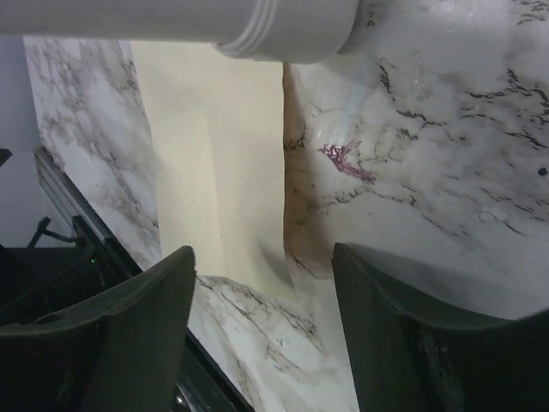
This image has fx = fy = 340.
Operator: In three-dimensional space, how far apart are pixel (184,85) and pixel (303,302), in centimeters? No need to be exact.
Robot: 15
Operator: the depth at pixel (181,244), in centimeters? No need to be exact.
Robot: 26
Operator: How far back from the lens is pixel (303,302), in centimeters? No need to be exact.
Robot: 18
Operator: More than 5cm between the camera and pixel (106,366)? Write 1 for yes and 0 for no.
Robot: 1
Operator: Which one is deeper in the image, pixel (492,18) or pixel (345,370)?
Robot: pixel (345,370)
